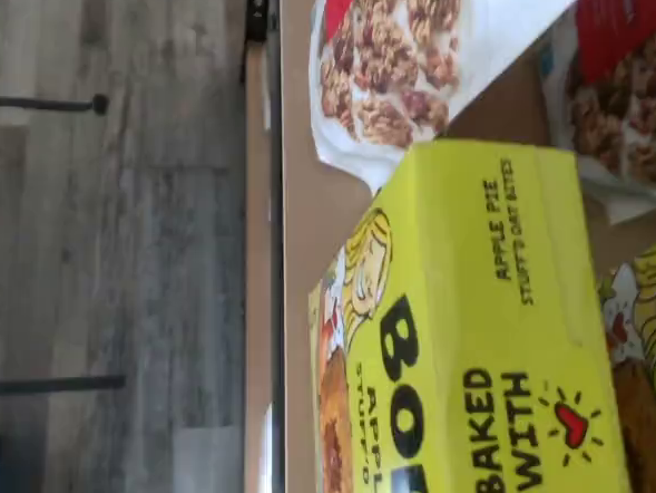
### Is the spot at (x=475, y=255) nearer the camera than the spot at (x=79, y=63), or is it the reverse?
spot at (x=475, y=255)

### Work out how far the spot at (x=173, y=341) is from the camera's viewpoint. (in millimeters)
1013

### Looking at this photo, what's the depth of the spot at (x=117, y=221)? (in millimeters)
1069

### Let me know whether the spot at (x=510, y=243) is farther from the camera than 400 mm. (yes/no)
no

